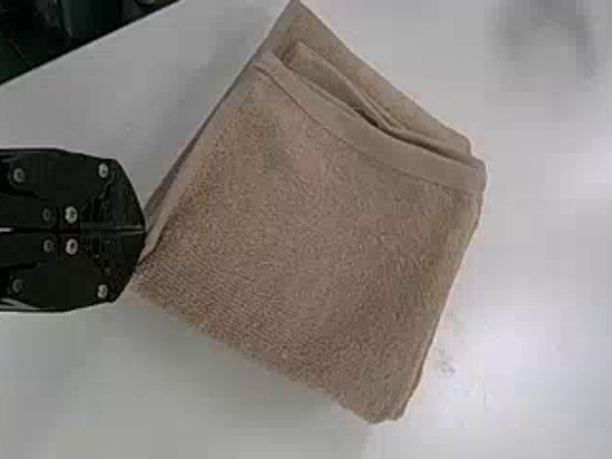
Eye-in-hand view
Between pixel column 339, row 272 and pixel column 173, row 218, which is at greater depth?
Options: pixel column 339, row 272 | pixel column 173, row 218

pixel column 339, row 272

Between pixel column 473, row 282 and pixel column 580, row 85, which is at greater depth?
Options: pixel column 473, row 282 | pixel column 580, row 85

pixel column 580, row 85

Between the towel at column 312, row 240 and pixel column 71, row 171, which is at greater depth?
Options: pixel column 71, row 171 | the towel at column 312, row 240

the towel at column 312, row 240

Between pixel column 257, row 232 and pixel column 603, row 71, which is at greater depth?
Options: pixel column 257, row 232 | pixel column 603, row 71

pixel column 603, row 71

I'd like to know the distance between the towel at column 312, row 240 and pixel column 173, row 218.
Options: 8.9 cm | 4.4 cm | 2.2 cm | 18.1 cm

8.9 cm

